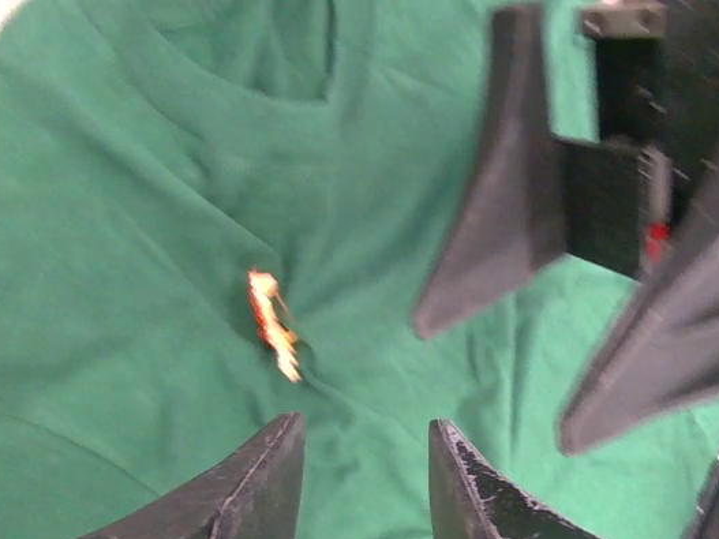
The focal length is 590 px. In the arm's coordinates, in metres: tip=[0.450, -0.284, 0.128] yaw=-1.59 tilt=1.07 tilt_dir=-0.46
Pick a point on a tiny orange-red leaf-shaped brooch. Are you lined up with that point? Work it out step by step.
Tiny orange-red leaf-shaped brooch: pixel (277, 334)
Where the gripper would land if it went straight down: (201, 407)
Offset right in the image ≈ 0.029 m
Offset up in the image ≈ 0.031 m
Image right, in the arm's axes = (cos(yaw), sin(yaw)) = (cos(-1.59), sin(-1.59)) = (-0.019, -1.000)
Image up, in the arm's axes = (-sin(yaw), cos(yaw)) = (1.000, -0.019)
Move = offset right × image right + offset up × image up = 0.029 × (-0.019, -1.000) + 0.031 × (1.000, -0.019) = (0.030, -0.030) m
Target = tip + move = (0.450, -0.284) + (0.030, -0.030) = (0.480, -0.314) m
Distance to move = √(0.030² + (-0.030)²) = 0.042 m
Lined up (within 0.02 m)? 0.042 ≥ 0.02, so no
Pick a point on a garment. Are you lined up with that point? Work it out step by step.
Garment: pixel (176, 143)
Where the gripper would land if it went straight down: (201, 407)
Offset right in the image ≈ -0.015 m
Offset up in the image ≈ 0.104 m
Image right, in the arm's axes = (cos(yaw), sin(yaw)) = (cos(-1.59), sin(-1.59)) = (-0.019, -1.000)
Image up, in the arm's axes = (-sin(yaw), cos(yaw)) = (1.000, -0.019)
Move = offset right × image right + offset up × image up = -0.015 × (-0.019, -1.000) + 0.104 × (1.000, -0.019) = (0.104, 0.013) m
Target = tip + move = (0.450, -0.284) + (0.104, 0.013) = (0.554, -0.271) m
Distance to move = √(0.104² + 0.013²) = 0.105 m
Lined up (within 0.02 m)? 0.105 ≥ 0.02, so no
